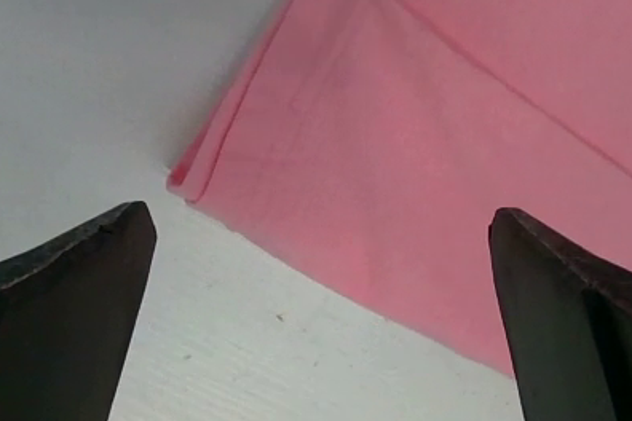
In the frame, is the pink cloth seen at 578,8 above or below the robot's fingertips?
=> above
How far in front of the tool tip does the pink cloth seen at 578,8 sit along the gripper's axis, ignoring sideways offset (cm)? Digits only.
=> 10.6
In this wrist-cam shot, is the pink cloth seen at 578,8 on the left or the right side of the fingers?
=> right
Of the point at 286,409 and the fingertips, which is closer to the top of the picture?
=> the fingertips
